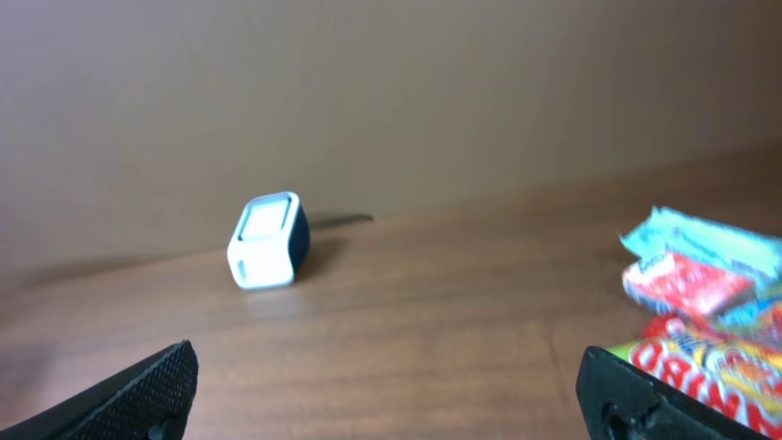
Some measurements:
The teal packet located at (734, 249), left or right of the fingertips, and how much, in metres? 0.299 m to the right
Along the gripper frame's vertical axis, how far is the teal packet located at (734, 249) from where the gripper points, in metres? 0.095 m down
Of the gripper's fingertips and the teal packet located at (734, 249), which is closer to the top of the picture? The teal packet located at (734, 249)
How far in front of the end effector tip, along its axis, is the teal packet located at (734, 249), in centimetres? Approximately 22.8 cm
